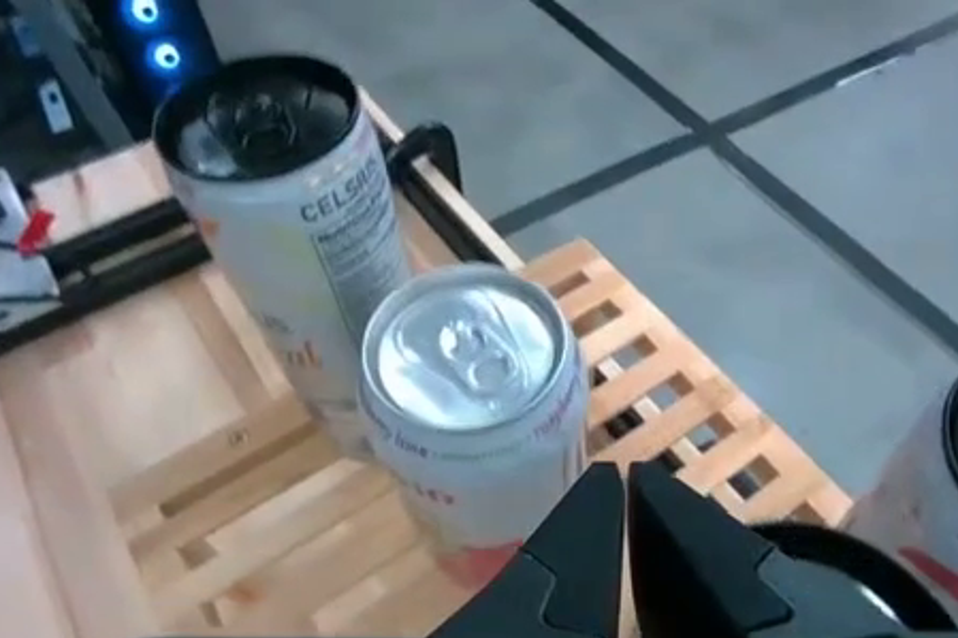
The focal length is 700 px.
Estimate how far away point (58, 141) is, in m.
1.548
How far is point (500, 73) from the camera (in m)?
2.137
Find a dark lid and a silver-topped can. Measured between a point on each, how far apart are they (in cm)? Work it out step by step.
Dark lid: pixel (254, 118), depth ≈ 18.5 cm
Silver-topped can: pixel (472, 370), depth ≈ 18.0 cm
Gap across the image ≈ 9.0 cm
Depth gap = 18.5 − 18.0 = 0.5 cm
Straight-line distance = √(gap across the image² + depth gap²) = √(9.0² + 0.5²) = 9.0 cm
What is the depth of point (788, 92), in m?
2.089
